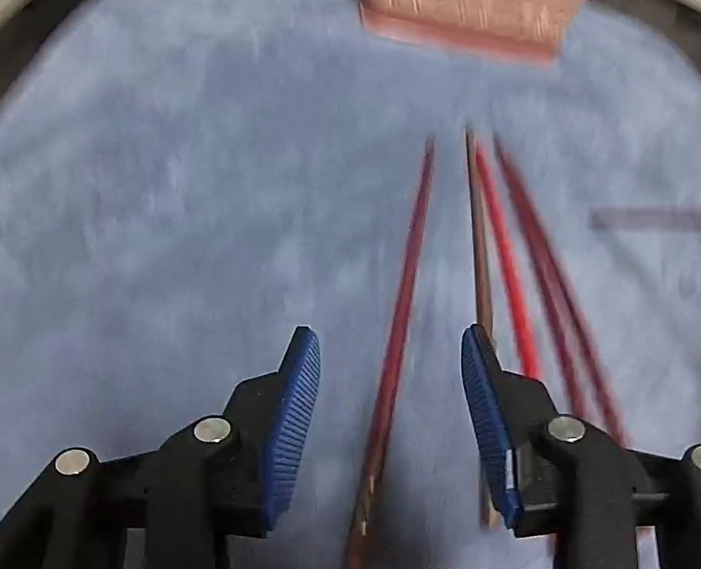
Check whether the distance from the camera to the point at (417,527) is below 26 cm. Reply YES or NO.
YES.
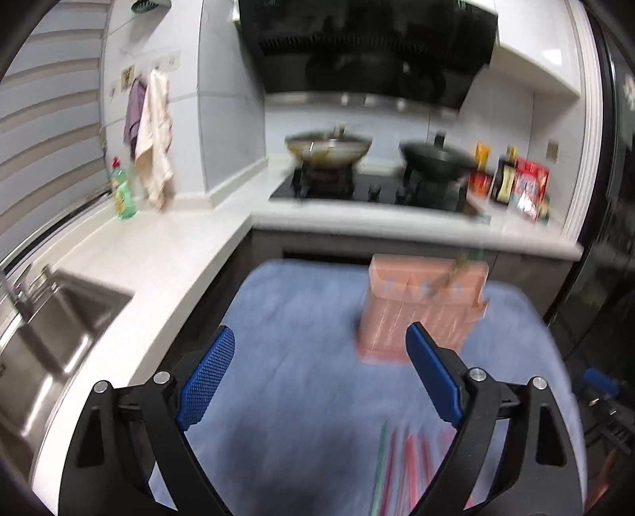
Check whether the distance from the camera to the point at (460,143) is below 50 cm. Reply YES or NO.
NO.
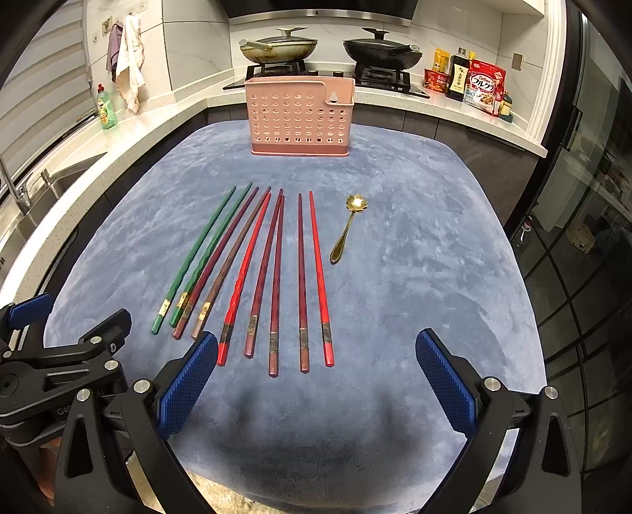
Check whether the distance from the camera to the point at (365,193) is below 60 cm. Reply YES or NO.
YES.
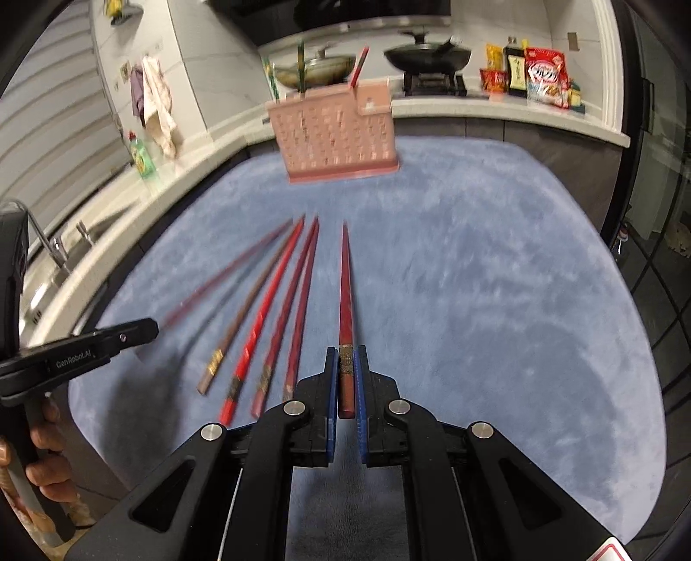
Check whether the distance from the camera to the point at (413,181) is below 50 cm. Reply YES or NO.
YES.
